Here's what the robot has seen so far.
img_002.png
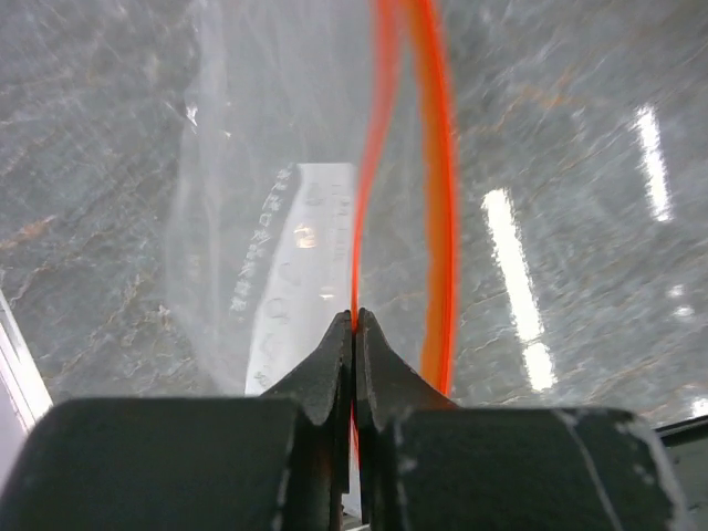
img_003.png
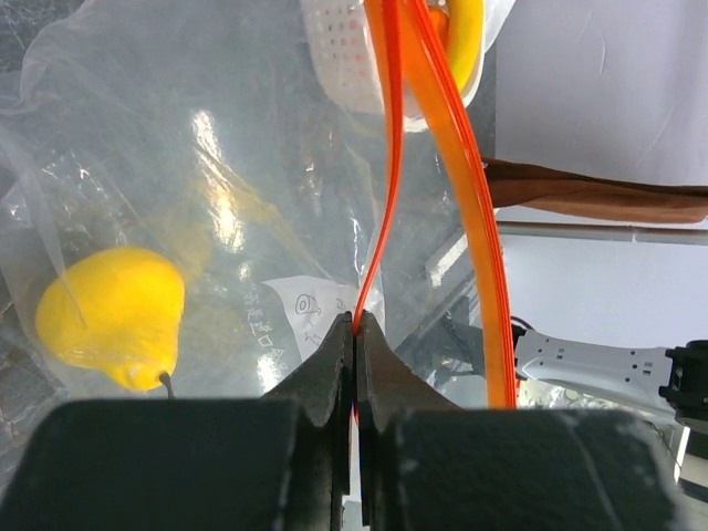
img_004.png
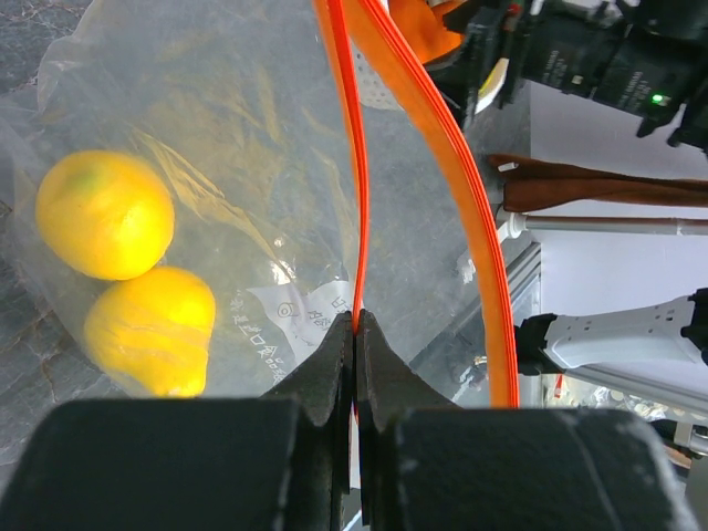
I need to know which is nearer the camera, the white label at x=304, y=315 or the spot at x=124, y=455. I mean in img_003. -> The spot at x=124, y=455
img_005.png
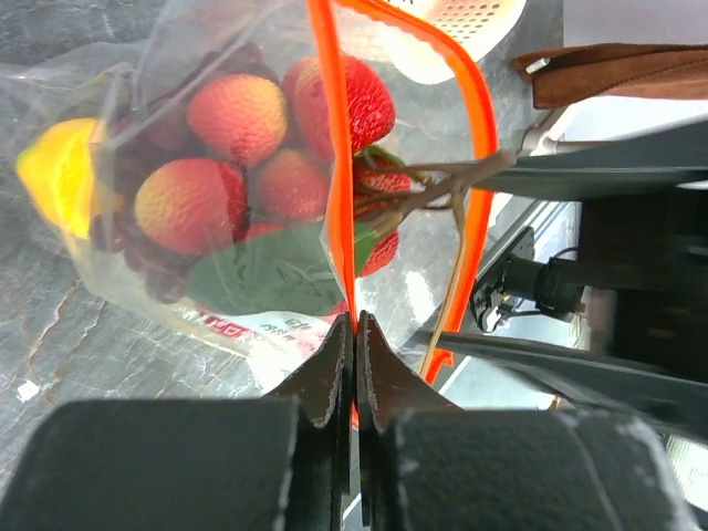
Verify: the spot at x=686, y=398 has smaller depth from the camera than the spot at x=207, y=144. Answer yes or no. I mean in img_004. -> No
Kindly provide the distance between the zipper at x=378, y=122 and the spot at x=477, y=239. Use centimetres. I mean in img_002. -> 12.1 cm
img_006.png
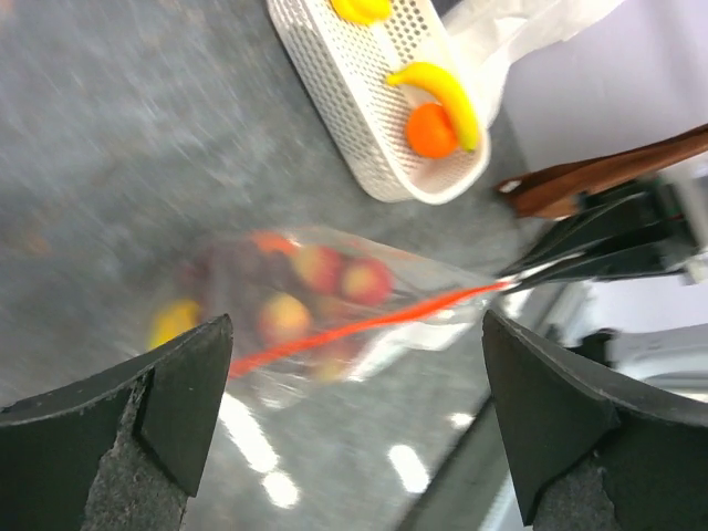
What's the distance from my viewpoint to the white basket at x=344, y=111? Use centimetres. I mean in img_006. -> 49.5 cm
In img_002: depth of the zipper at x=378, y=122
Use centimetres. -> 33.6 cm
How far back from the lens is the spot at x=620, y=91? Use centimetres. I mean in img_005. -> 49.9 cm
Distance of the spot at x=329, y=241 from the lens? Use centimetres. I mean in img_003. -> 46.5 cm
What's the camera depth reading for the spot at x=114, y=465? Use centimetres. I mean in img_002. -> 3.1 cm
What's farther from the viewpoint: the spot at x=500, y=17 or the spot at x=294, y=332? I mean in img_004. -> The spot at x=294, y=332
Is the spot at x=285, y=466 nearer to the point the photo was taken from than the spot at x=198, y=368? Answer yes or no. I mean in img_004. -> Yes
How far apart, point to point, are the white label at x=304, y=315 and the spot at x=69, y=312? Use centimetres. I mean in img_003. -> 23.8 cm
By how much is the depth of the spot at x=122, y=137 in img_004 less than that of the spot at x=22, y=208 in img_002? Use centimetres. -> 6.8 cm
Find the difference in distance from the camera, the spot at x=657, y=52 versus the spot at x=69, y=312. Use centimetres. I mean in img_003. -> 41.4 cm
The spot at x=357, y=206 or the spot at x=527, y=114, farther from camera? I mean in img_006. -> The spot at x=527, y=114
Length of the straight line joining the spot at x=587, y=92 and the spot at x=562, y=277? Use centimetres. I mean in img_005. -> 24.9 cm
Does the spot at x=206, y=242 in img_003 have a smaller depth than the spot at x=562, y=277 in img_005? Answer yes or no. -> Yes
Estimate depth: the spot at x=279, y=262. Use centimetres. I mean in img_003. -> 40.9 cm
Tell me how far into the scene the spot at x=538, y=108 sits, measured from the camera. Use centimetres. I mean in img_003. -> 75.9 cm
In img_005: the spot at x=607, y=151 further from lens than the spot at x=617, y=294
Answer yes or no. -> No
